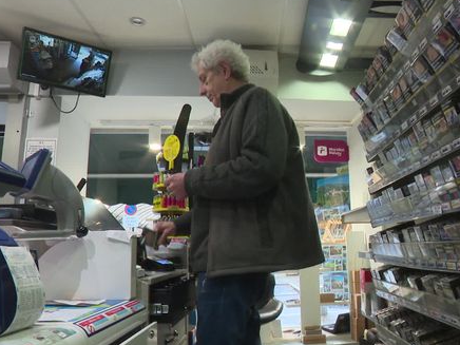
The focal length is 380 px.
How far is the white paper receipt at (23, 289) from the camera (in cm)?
84.5
